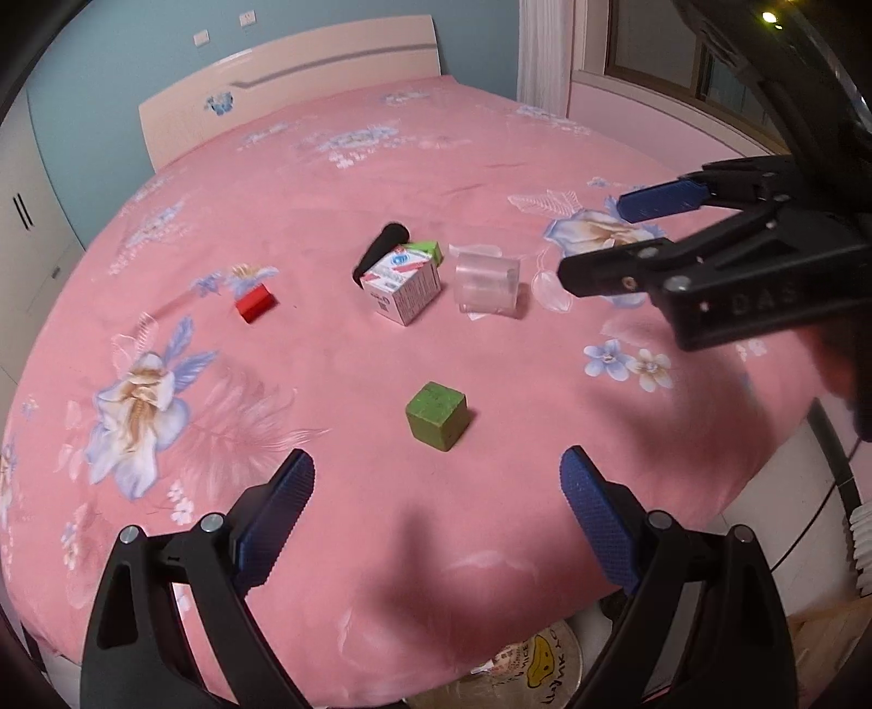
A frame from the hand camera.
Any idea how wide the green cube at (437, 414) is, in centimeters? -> 3.9 cm
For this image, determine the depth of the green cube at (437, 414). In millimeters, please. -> 201 mm
